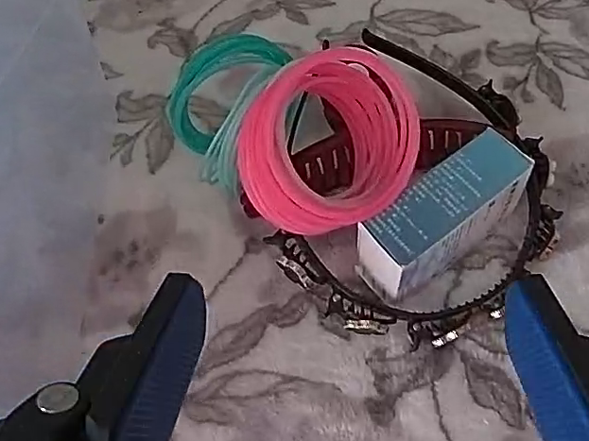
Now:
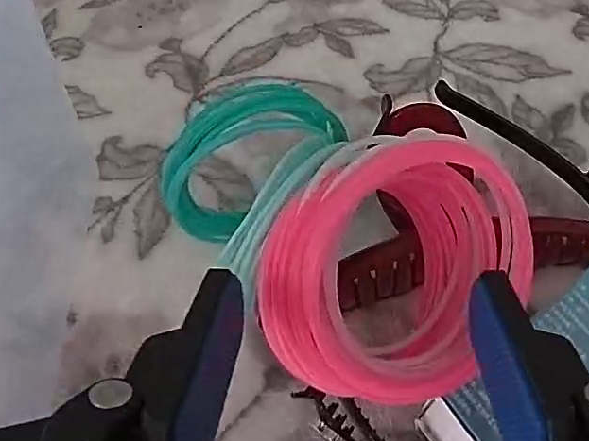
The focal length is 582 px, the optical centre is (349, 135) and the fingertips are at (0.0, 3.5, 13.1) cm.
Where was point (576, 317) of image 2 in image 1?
[457, 173]
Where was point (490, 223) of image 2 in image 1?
[393, 113]
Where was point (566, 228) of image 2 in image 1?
[460, 126]
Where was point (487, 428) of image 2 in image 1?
[400, 247]
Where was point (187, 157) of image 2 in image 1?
[188, 86]
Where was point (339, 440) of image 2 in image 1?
[298, 269]
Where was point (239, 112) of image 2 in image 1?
[217, 55]
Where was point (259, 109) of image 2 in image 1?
[230, 51]
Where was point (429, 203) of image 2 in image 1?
[350, 100]
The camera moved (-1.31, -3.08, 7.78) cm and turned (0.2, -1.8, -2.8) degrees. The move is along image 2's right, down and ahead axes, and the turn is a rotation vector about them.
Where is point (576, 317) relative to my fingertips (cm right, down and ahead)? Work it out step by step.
Same point in image 1: (457, 173)
Lens distortion: too large to triangulate
Estimated depth ≈ 14.0 cm
Right of the camera ≈ 6.0 cm
Down from the camera ≈ 4.8 cm
Offset = (right, down, depth) - fingertips = (6.0, 4.8, 14.0) - (0.0, 3.5, 13.1) = (6.0, 1.3, 0.9) cm
Is that point where the fingertips would close? no
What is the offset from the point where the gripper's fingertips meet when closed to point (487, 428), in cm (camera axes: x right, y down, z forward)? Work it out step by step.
Same point in image 1: (400, 247)
Lens distortion: too large to triangulate
Estimated depth ≈ 12.4 cm
Right of the camera ≈ 3.3 cm
Down from the camera ≈ 7.0 cm
Offset = (right, down, depth) - fingertips = (3.3, 7.0, 12.4) - (0.0, 3.5, 13.1) = (3.3, 3.5, -0.7) cm
Is that point where the fingertips would close? no
